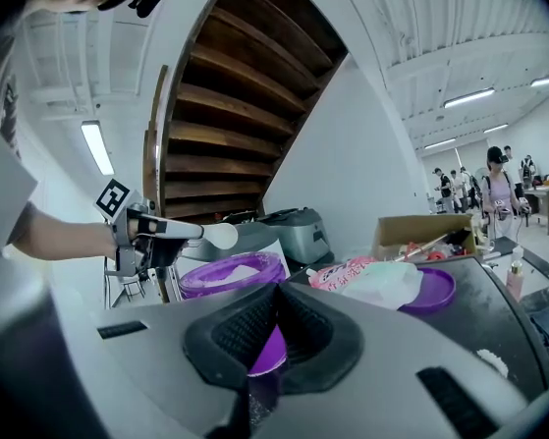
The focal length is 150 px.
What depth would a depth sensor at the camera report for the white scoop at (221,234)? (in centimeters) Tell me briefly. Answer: That's 26.2 cm.
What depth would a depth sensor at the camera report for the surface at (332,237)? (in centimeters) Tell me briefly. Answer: That's 144.8 cm.
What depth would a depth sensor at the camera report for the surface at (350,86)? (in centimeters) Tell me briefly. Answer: That's 99.7 cm.
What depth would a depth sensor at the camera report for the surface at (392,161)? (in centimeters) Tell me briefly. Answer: That's 97.4 cm.
